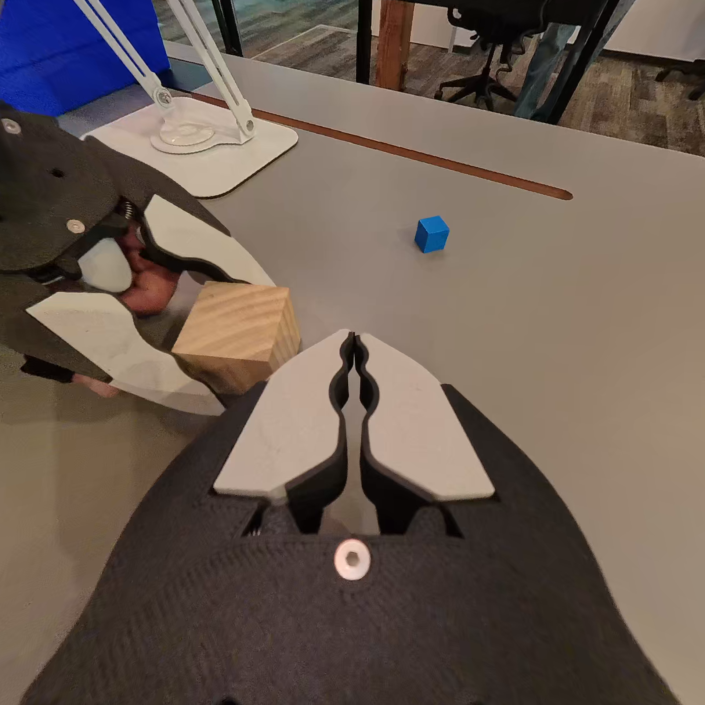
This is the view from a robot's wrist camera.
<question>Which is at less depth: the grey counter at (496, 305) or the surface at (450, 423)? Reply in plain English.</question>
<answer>In the depth comparison of the grey counter at (496, 305) and the surface at (450, 423), the closer one is the surface at (450, 423).</answer>
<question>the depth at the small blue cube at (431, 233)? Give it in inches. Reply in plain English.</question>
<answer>From the lens, the small blue cube at (431, 233) is about 9.8 in away.</answer>
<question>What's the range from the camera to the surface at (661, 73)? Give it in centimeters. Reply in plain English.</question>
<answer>Along the camera's viewing axis, the surface at (661, 73) is 258.6 cm out.</answer>
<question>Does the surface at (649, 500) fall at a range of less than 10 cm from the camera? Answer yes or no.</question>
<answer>No</answer>
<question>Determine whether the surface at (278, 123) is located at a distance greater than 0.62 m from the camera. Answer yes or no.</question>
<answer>No</answer>
